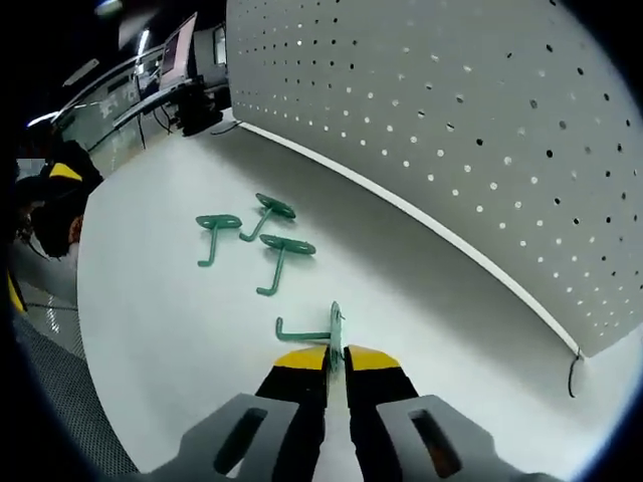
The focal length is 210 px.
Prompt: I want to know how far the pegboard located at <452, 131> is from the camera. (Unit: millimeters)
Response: Looks like 128 mm.

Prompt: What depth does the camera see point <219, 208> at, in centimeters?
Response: Point <219, 208> sits about 19.7 cm away.

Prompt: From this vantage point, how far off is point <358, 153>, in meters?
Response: Its depth is about 0.209 m.

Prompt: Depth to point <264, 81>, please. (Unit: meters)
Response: The depth is 0.226 m.

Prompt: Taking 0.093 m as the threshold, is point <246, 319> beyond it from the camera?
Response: yes

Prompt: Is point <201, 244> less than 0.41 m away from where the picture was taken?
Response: yes

